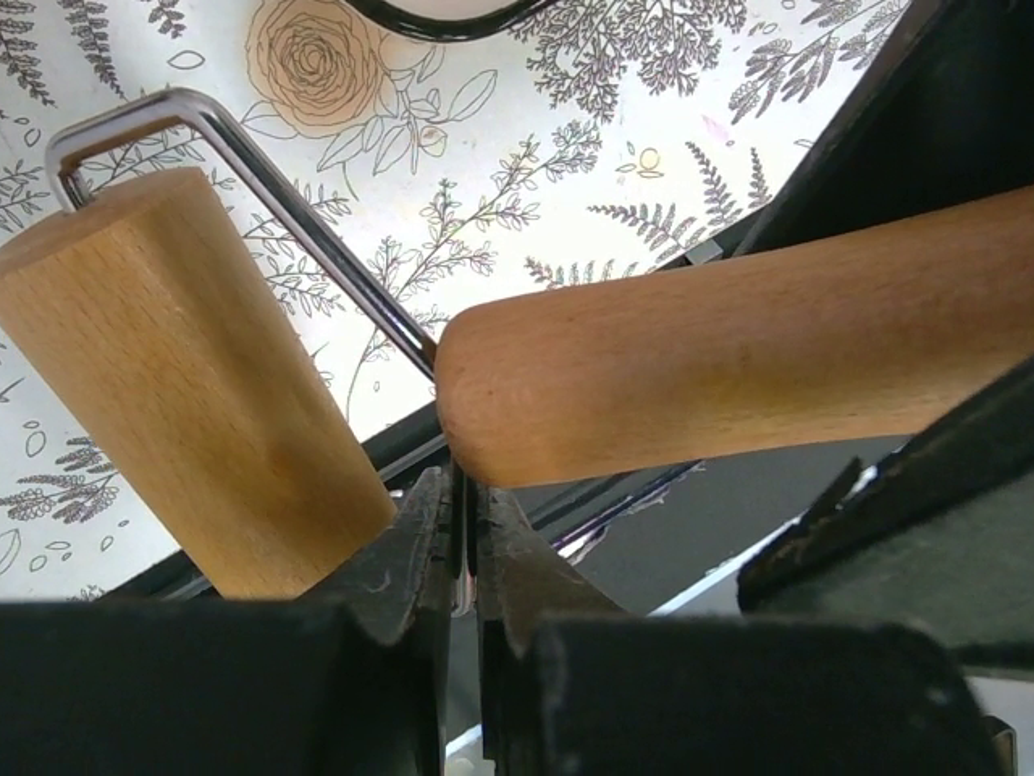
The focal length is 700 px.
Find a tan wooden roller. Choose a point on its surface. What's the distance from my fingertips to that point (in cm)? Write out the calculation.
Where the fingertips would meet: pixel (463, 483), depth ≈ 14.9 cm
Tan wooden roller: pixel (125, 291), depth ≈ 9.7 cm
Forward = object depth − fingertip depth = 9.7 − 14.9 = -5.2 cm
Right of the fingertips ≈ -4.7 cm
Down from the fingertips ≈ -3.3 cm
Total distance = √(forward² + right² + down²) = √((-5.2)² + (-4.7)² + (-3.3)²) = 7.7 cm
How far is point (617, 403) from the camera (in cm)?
9.3
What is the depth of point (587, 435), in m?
0.097
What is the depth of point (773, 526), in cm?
31.9
